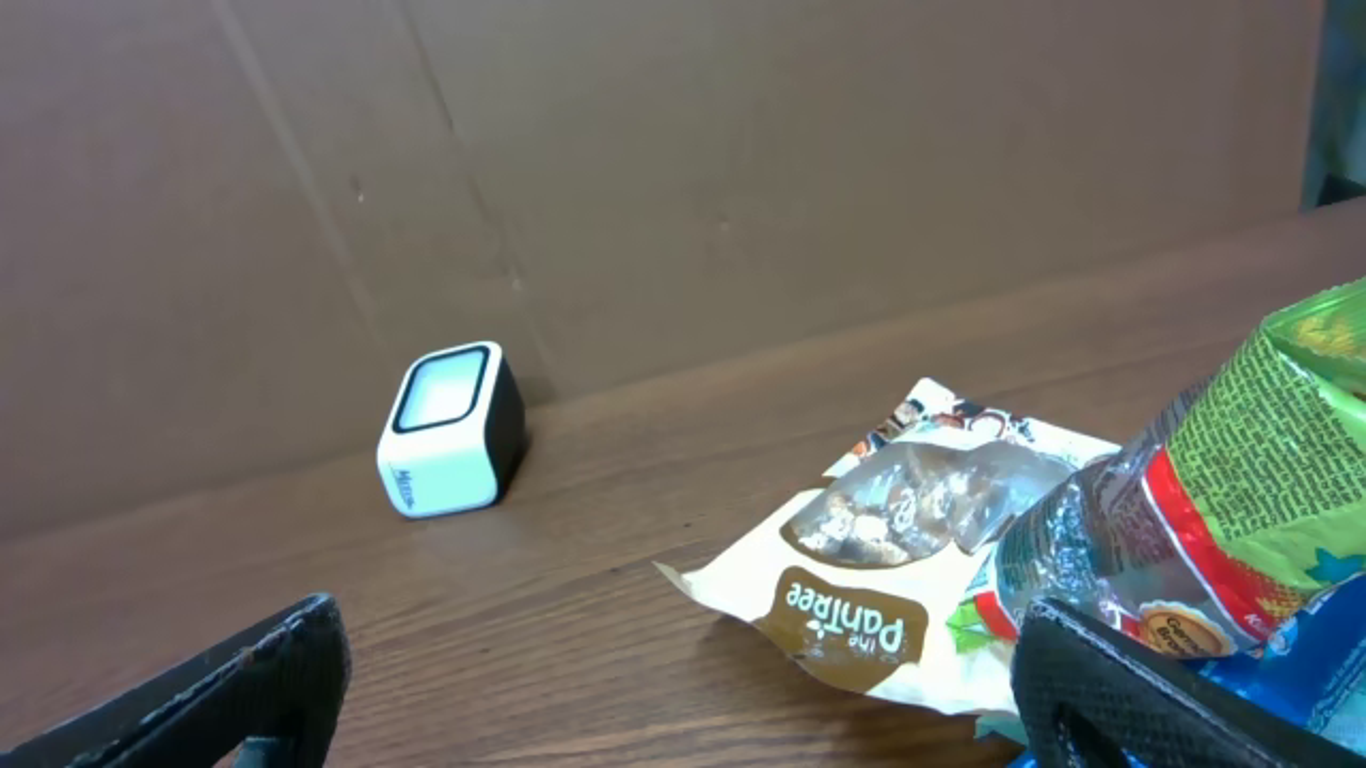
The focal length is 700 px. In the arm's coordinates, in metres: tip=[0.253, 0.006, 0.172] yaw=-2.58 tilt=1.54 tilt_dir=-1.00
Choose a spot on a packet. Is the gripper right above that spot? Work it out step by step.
Packet: pixel (846, 577)
Where the gripper would land: below the picture
Offset right in the picture ≈ 0.032 m
Offset up in the picture ≈ 0.165 m
Picture right, in the arm's axes = (cos(yaw), sin(yaw)) = (cos(-2.58), sin(-2.58)) = (-0.846, -0.533)
Picture up, in the arm's axes = (-sin(yaw), cos(yaw)) = (0.533, -0.846)
Move = offset right × picture right + offset up × picture up = 0.032 × (-0.846, -0.533) + 0.165 × (0.533, -0.846) = (0.061, -0.157) m
New position = tip + move = (0.253, 0.006) + (0.061, -0.157) = (0.314, -0.151) m
Distance to move = √(0.061² + (-0.157)²) = 0.168 m
Lined up (within 0.02 m)? 0.168 ≥ 0.02, so no
